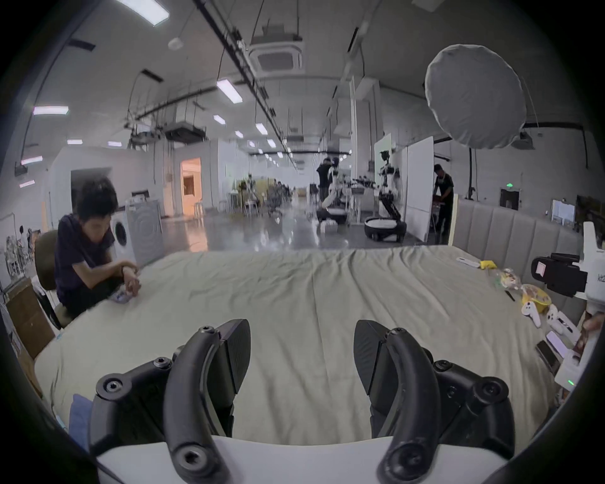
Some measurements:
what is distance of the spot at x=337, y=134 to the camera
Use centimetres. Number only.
620.7
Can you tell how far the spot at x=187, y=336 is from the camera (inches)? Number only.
14.5
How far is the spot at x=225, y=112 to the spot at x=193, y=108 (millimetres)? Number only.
1321
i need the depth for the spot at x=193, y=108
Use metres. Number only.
4.636
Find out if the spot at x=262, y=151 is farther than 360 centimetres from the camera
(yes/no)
yes
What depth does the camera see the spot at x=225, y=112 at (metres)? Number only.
5.419
